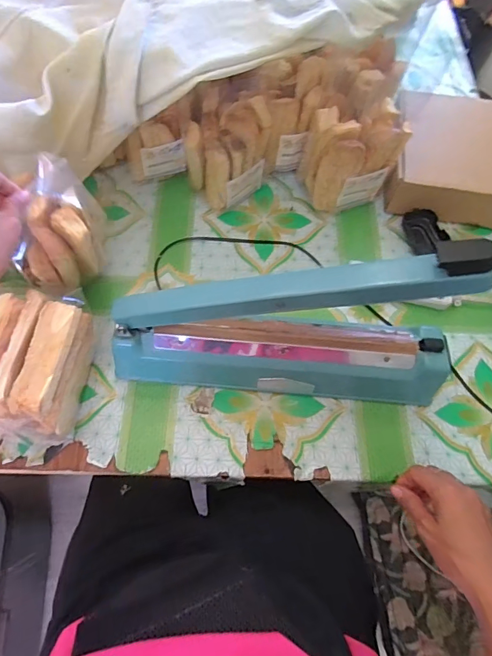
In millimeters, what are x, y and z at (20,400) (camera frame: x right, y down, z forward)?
(-225, 71, 406)

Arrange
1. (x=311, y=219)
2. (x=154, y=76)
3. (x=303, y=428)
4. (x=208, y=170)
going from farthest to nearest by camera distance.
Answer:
(x=311, y=219) > (x=208, y=170) > (x=303, y=428) > (x=154, y=76)

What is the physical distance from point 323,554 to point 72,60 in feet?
2.112

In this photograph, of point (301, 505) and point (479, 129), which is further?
point (479, 129)

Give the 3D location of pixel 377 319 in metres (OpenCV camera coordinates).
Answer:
(0.181, -0.013, 0.592)

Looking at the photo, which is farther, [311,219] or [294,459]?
[311,219]

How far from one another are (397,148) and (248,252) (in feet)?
0.819

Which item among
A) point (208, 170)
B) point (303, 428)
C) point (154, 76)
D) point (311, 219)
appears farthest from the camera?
point (311, 219)

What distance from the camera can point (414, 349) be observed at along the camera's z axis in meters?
0.480

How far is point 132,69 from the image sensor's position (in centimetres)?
44.3

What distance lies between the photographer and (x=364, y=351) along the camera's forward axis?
19.48 inches

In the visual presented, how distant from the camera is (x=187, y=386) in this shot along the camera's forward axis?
0.534 metres

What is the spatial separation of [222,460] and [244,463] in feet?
0.085

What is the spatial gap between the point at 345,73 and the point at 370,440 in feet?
1.662

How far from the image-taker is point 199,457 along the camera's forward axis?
0.499 m

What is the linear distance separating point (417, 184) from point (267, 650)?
56.6cm

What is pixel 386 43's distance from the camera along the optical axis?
2.076 ft

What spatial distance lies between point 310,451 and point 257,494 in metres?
0.101

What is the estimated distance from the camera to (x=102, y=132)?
1.569 feet

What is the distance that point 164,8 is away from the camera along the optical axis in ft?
1.523

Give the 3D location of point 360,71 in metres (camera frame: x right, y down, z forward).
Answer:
(0.167, -0.378, 0.604)

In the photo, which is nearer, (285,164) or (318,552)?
(318,552)

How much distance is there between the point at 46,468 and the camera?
0.486m
